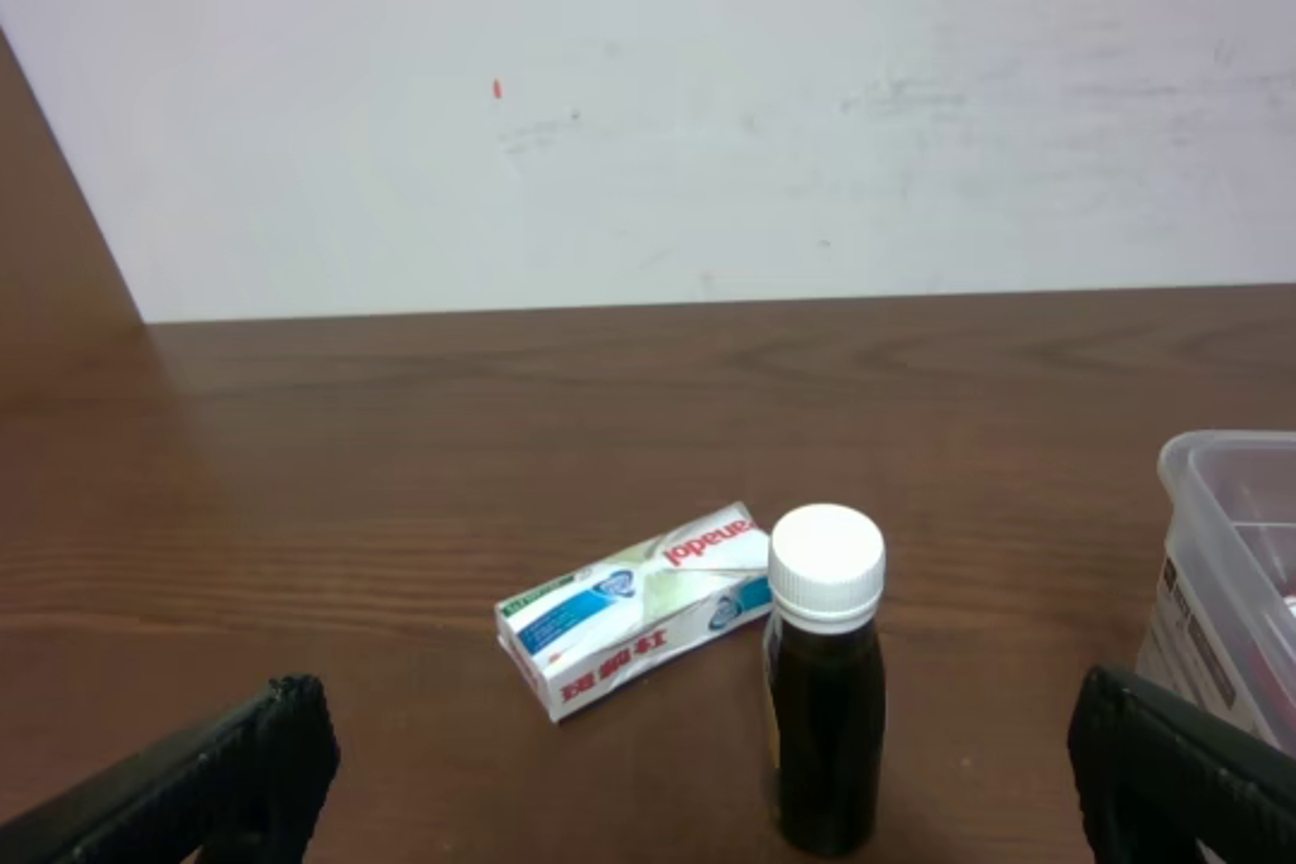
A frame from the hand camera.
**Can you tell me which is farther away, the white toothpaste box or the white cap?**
the white toothpaste box

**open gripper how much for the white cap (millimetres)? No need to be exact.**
28 mm

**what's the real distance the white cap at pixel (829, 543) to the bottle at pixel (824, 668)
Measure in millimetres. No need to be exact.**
33 mm

